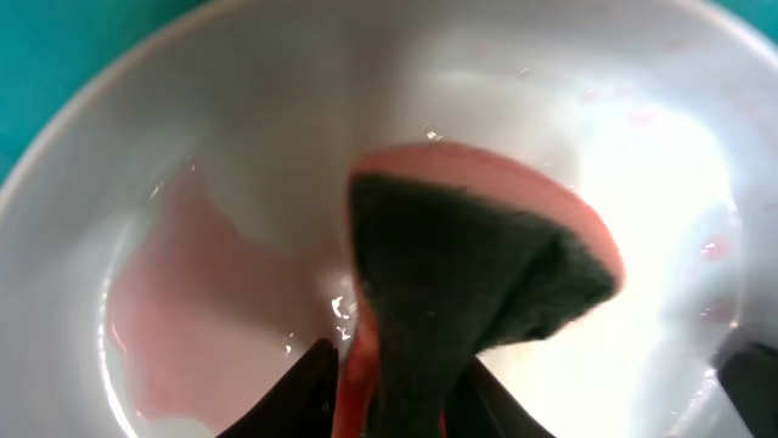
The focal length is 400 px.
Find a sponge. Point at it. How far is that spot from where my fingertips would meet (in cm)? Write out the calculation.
Where the fingertips would meet: at (386, 360), depth: about 9.5 cm
Sponge: at (488, 260), depth: about 9.1 cm
Forward = object depth - fingertip depth = 9.1 - 9.5 = -0.4 cm
Right of the fingertips: about 2.3 cm
Down from the fingertips: about -2.4 cm
Total distance = sqrt(forward^2 + right^2 + down^2) = sqrt((-0.4)^2 + 2.3^2 + (-2.4)^2) = 3.3 cm
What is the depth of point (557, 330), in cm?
10.3
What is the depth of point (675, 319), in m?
0.104
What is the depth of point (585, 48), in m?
0.077
